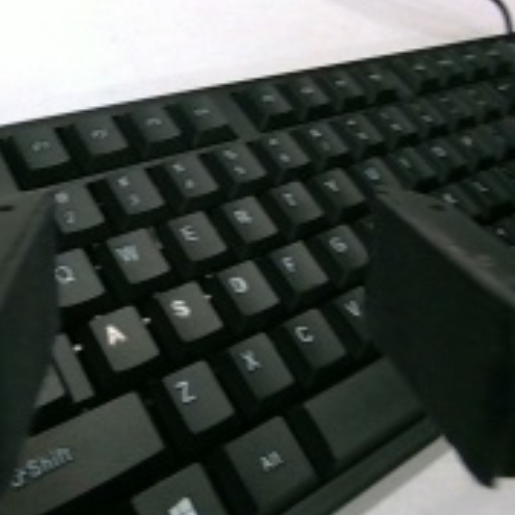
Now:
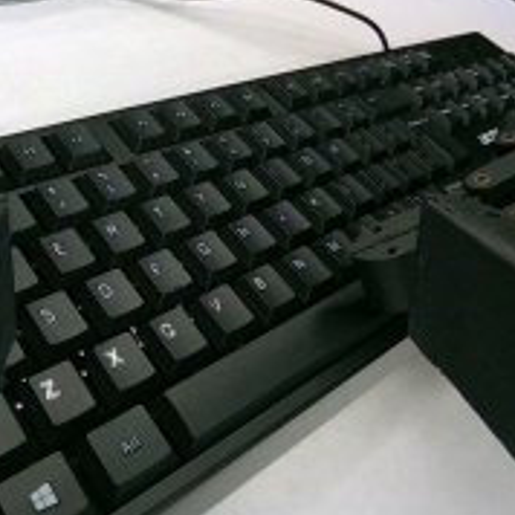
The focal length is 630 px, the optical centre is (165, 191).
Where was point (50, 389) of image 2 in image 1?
[185, 391]
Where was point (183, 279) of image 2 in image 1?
[318, 277]
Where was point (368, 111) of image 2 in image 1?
[500, 100]
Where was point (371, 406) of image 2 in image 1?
hidden
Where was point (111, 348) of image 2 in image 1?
[246, 351]
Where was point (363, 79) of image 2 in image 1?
[492, 64]
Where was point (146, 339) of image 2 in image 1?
[281, 343]
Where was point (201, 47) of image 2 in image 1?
[313, 15]
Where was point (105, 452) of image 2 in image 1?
[245, 468]
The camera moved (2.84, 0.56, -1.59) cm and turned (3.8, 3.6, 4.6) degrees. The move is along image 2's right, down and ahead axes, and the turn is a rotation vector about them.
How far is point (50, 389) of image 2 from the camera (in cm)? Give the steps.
Same point in image 1: (185, 391)
Lens distortion: small
Without the rotation = (185, 391) rotated by (-3.8, -3.6, -4.6) degrees = (163, 437)
Parallax in x = 163 − 50 = 113 px
Pixels from centre = 163 − 165 = -2 px
Depth = (focal length × move right − pixels from centre × move ahead) / parallax = (630 × 2.84 − (-2) × (-1.59)) / 113 = (1789.2 − 3.18) / 113 = 1786.02 / 113 = 15.8 cm
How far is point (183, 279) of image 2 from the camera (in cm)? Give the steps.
Same point in image 1: (318, 277)
Lens distortion: small
Without the rotation = (318, 277) rotated by (-3.8, -3.6, -4.6) degrees = (286, 308)
Parallax in x = 286 − 183 = 103 px
Pixels from centre = 286 − 165 = 121 px
Depth = (focal length × move right − pixels from centre × move ahead) / parallax = (630 × 2.84 − 121 × (-1.59)) / 103 = (1789.2 − (-192.39)) / 103 = 1981.59 / 103 = 19.2 cm
